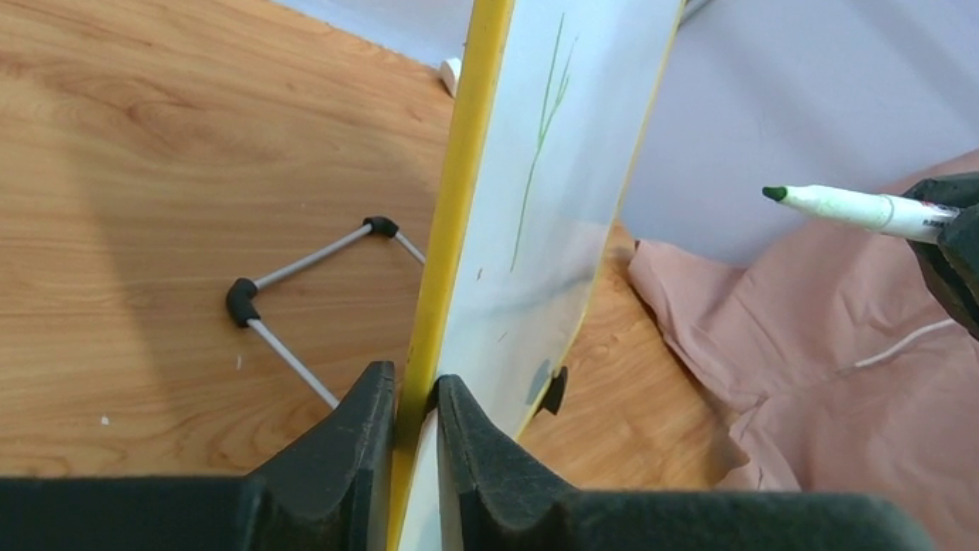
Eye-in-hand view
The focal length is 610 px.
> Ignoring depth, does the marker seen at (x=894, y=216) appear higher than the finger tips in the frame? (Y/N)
Y
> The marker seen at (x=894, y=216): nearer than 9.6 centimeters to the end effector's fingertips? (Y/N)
N
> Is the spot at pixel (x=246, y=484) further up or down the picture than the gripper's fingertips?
down
